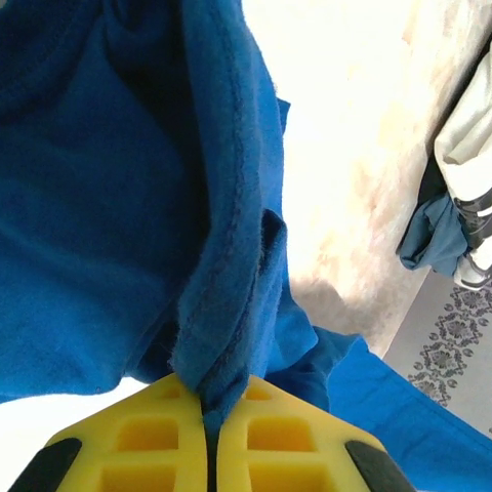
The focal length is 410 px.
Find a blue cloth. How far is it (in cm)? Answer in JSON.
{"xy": [434, 243], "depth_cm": 45.1}
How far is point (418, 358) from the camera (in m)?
0.704
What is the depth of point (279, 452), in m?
0.061
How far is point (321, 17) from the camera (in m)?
0.210
